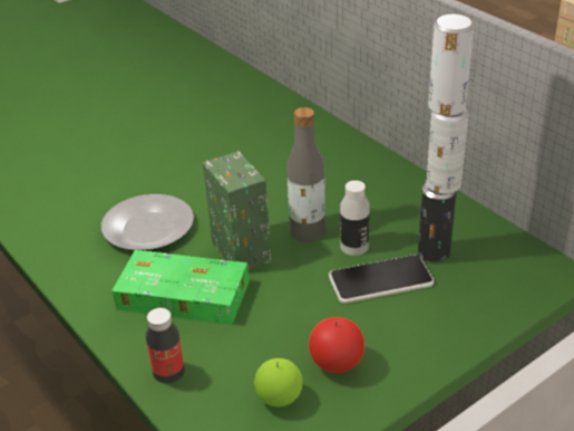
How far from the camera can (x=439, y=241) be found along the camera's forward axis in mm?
1349

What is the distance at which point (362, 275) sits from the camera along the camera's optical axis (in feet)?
4.43

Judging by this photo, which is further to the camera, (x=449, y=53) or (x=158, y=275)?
(x=158, y=275)

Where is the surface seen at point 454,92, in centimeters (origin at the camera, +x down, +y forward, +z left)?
(-17.2, 119.5, -23.4)

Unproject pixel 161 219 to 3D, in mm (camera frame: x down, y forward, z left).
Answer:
(7, 1495, 218)

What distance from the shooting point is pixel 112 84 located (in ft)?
6.25

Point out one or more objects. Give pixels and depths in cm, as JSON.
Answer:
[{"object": "plate", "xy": [147, 221], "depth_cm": 149.1}, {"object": "can", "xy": [436, 224], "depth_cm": 132.9}, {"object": "box", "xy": [237, 210], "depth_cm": 130.6}, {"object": "bottle", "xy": [305, 181], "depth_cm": 136.0}]

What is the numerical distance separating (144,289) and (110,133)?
1.770ft

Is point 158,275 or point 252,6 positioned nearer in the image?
point 158,275

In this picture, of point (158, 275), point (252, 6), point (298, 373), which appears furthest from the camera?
point (252, 6)

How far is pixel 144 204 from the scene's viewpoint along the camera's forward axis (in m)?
1.52

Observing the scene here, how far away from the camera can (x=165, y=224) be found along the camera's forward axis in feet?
4.86

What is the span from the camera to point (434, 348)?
1.23 m

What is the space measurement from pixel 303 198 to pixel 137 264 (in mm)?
281

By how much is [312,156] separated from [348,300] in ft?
0.76

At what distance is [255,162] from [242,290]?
379 mm

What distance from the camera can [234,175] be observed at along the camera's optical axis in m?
1.31

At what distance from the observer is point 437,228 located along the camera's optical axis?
1333mm
